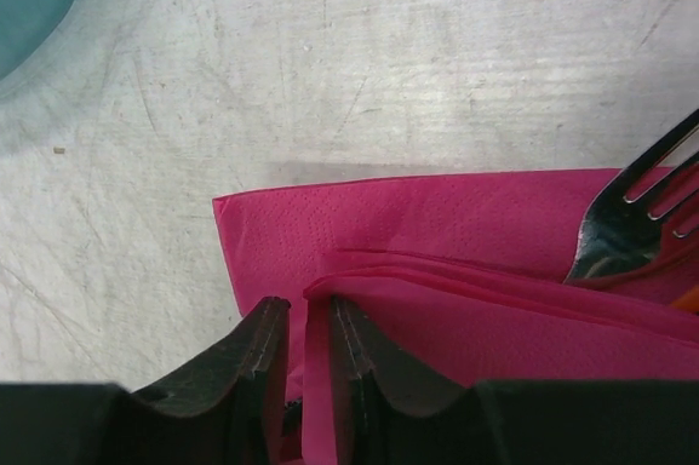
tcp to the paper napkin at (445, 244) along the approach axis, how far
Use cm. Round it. 1
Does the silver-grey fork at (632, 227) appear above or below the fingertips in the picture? above
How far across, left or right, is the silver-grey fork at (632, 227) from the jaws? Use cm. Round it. 9 to the right
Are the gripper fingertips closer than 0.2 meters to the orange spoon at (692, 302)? yes
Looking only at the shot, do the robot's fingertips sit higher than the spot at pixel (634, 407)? yes
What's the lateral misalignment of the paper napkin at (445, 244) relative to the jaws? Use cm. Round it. 4 to the right
